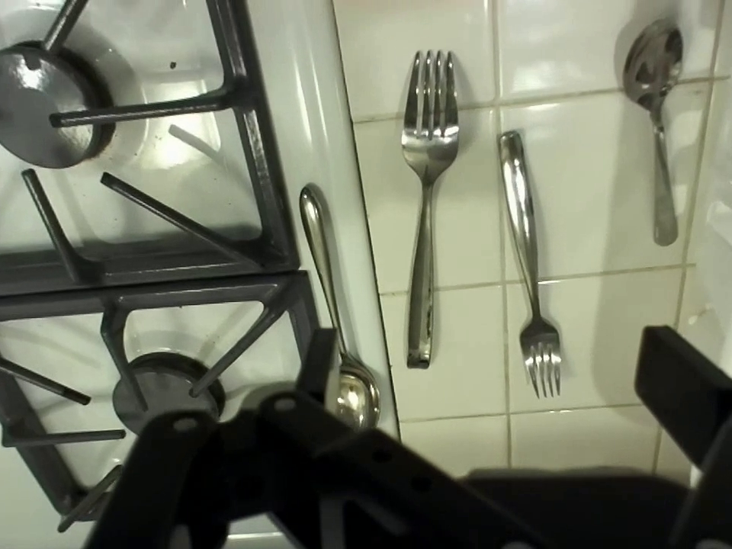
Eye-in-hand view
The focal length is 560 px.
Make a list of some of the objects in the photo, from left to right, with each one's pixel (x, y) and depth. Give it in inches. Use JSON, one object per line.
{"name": "silver spoon", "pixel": [358, 397], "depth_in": 15.5}
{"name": "silver fork", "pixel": [430, 135], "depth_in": 12.1}
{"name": "silver fork", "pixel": [540, 341], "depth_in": 14.7}
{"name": "silver spoon", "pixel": [653, 62], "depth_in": 11.0}

